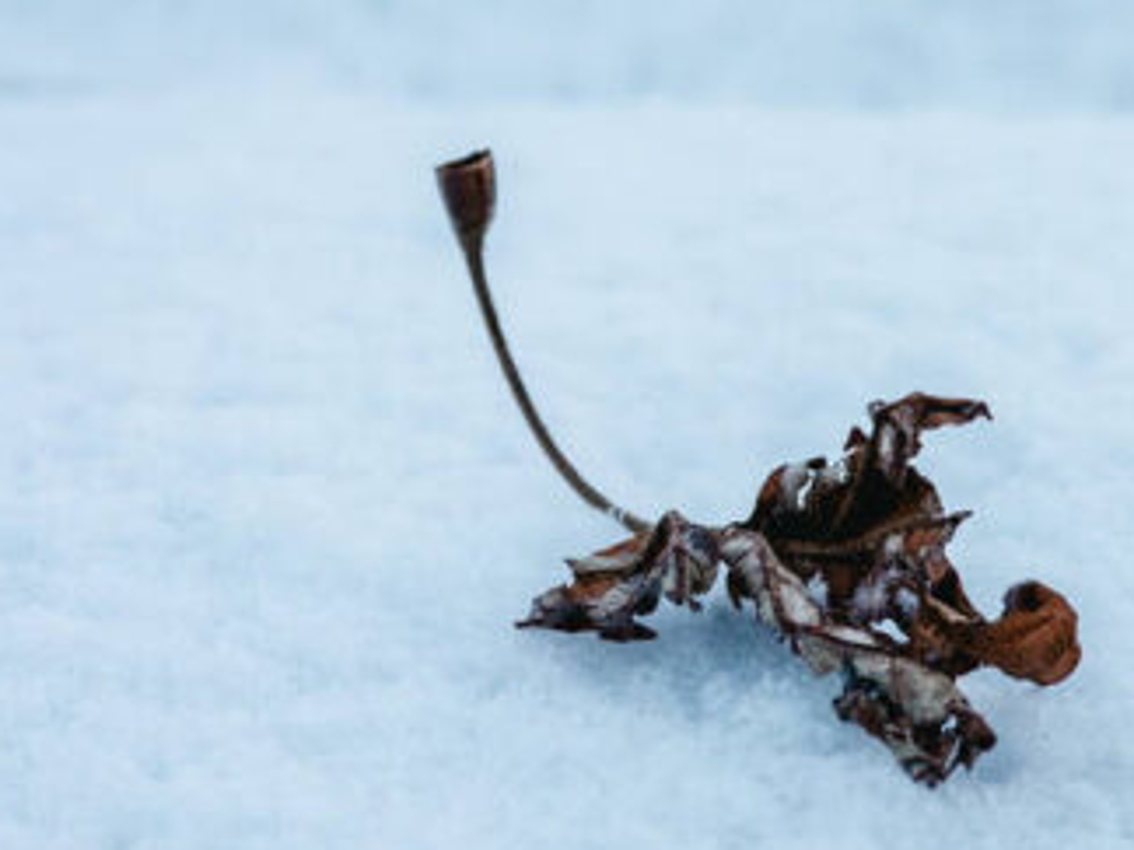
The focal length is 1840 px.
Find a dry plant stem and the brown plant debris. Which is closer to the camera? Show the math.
Dry plant stem: pixel (470, 236), depth ≈ 18.2 cm
Brown plant debris: pixel (806, 561), depth ≈ 20.2 cm
Compare the depths: 18.2 < 20.2
Closer: dry plant stem
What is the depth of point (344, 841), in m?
0.183
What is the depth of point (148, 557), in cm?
22.1
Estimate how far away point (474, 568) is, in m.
0.219
